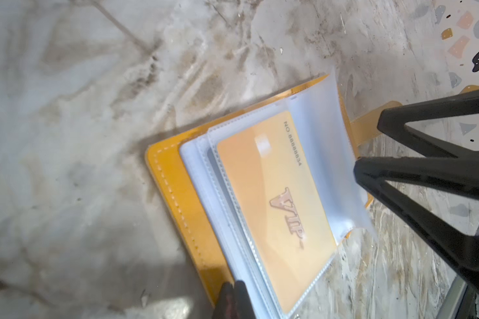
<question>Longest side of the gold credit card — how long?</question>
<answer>8.7 centimetres</answer>
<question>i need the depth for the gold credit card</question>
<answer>11.0 centimetres</answer>
